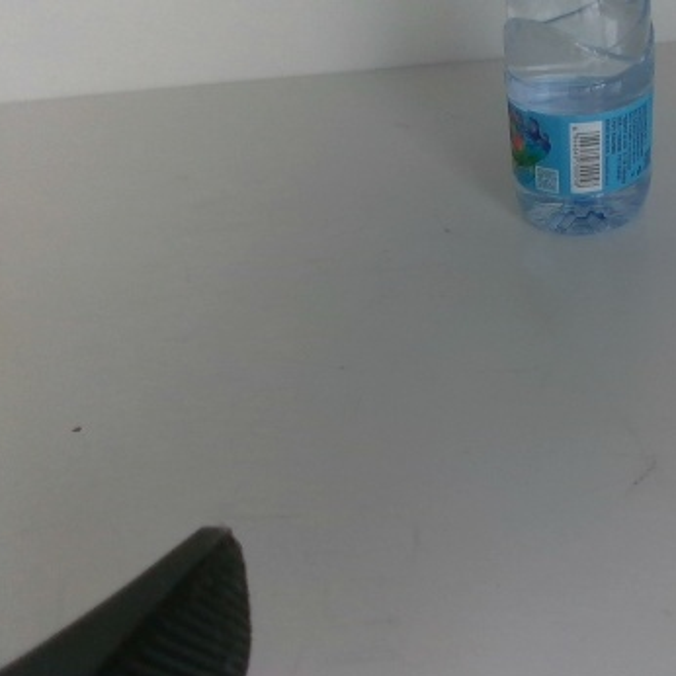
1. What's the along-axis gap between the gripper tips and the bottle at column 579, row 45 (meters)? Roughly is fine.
The bottle at column 579, row 45: 0.28 m.
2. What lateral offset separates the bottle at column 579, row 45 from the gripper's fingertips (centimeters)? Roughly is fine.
Looks like 4 cm right.
